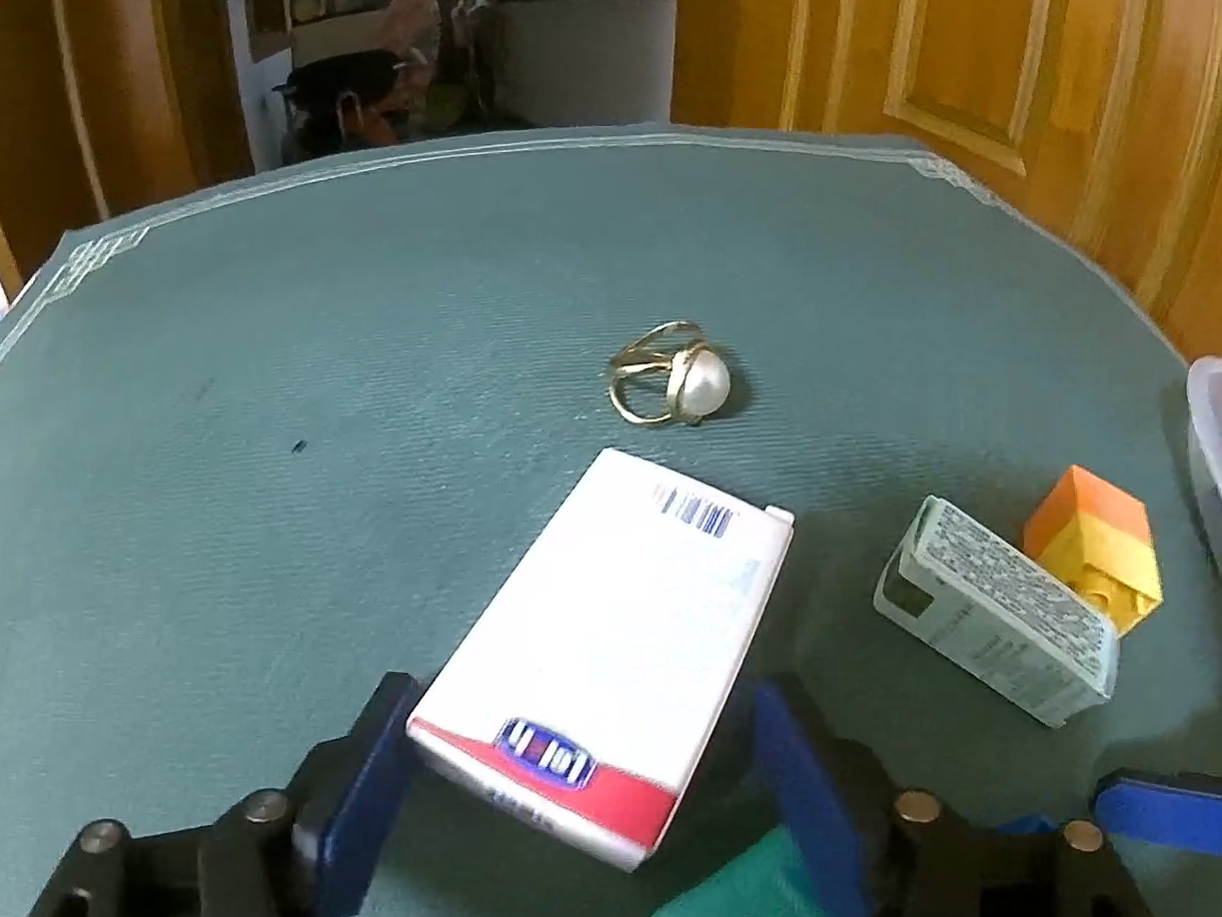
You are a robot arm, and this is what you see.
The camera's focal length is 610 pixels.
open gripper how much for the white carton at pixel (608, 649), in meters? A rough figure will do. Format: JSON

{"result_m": 0.05}

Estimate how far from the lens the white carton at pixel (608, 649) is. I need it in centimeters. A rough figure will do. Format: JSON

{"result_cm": 11}

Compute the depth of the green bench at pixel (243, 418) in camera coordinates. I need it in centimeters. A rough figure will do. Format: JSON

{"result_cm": 18}

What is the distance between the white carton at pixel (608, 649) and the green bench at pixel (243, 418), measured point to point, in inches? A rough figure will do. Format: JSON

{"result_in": 6}

